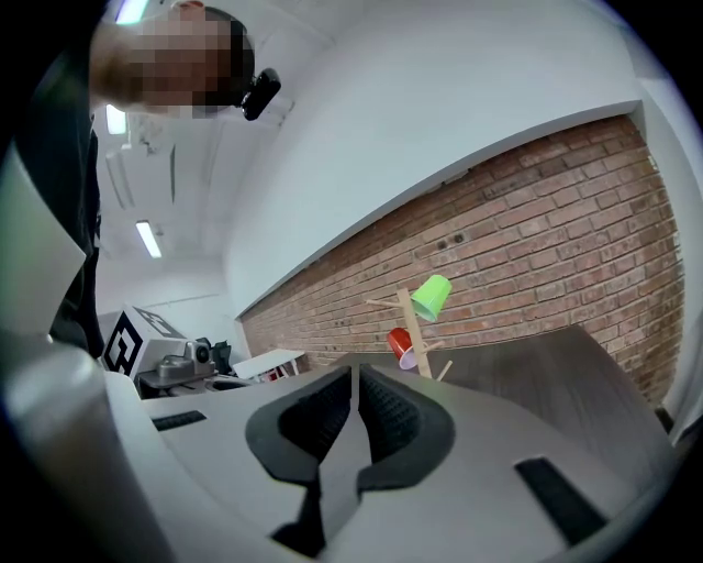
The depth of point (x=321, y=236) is 93.2 cm.
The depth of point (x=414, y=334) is 29.6 cm.
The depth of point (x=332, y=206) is 84.3 cm.
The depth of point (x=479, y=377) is 40.1 cm.
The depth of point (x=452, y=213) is 59.7 cm.
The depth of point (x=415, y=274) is 74.1 cm.
